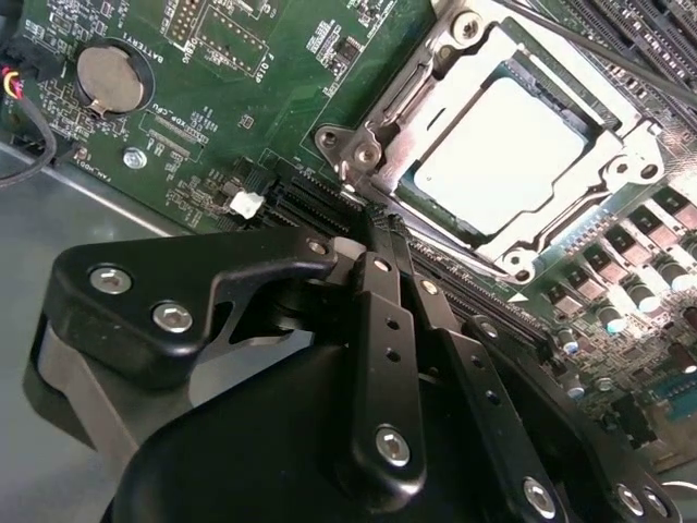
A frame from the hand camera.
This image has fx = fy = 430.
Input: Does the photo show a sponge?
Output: no
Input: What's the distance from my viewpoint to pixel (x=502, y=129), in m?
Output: around 0.132 m
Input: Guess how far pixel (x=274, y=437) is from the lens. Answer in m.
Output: around 0.064 m
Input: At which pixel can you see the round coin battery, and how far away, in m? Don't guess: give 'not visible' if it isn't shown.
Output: (x=109, y=80), 0.132 m
